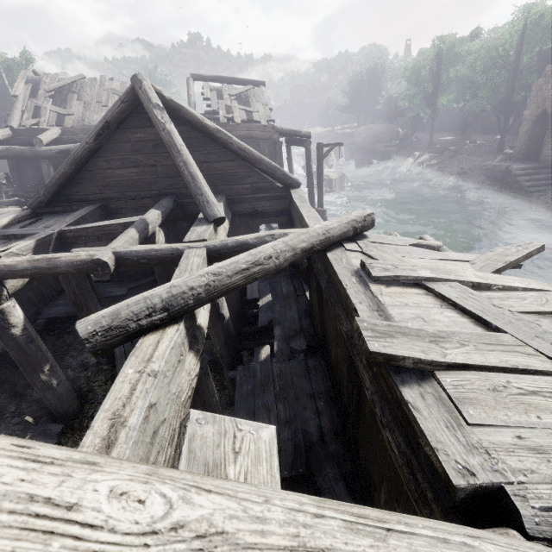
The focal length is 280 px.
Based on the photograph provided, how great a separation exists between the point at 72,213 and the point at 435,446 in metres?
9.71

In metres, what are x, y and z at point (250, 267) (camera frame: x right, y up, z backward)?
(-0.35, 0.11, -3.74)

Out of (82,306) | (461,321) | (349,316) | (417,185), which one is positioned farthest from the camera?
(417,185)

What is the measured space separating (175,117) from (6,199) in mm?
11221

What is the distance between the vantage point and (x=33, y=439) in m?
6.18

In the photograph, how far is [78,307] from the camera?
25.0ft

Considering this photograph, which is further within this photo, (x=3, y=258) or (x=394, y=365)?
(x=3, y=258)

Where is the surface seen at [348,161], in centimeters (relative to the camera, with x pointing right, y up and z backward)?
(1160, 1819, -4394)

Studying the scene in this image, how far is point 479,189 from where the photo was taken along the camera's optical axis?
23781 mm

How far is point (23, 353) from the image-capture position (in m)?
5.79

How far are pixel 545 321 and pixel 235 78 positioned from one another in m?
21.8

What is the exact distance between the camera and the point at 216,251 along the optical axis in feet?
17.1

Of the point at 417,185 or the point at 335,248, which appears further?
the point at 417,185

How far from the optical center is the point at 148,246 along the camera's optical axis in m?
5.27

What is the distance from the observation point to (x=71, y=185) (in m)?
8.76

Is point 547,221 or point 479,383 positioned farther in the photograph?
point 547,221

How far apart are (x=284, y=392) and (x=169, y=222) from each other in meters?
6.86

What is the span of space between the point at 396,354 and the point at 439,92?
43.9 metres

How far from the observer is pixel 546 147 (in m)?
21.9

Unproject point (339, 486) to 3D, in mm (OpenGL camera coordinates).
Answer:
(960, -3180, -4180)

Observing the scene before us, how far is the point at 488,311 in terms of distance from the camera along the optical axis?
3195 mm

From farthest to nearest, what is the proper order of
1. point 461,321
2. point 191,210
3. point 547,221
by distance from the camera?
point 547,221 → point 191,210 → point 461,321

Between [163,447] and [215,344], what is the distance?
4.23 m
